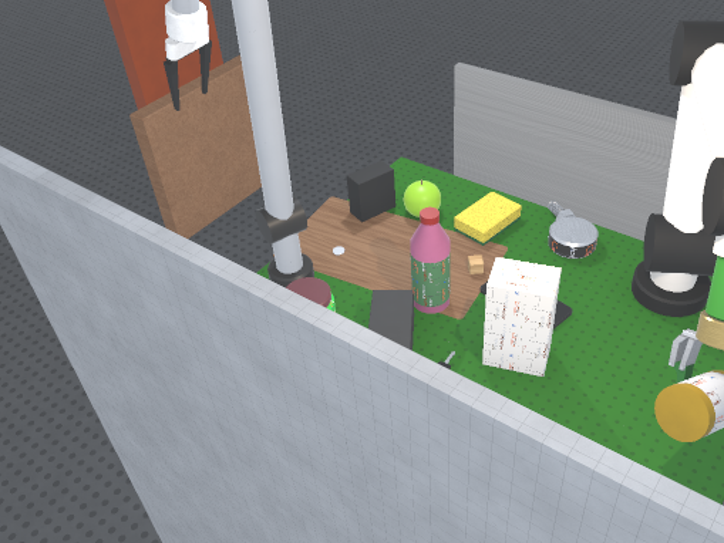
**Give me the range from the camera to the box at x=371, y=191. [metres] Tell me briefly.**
About 1.38 m.

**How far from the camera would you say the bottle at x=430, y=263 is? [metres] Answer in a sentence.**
It's roughly 1.14 m from the lens.

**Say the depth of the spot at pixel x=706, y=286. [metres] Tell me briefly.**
Estimated at 1.16 m.

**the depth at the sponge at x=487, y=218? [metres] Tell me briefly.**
Approximately 1.34 m.

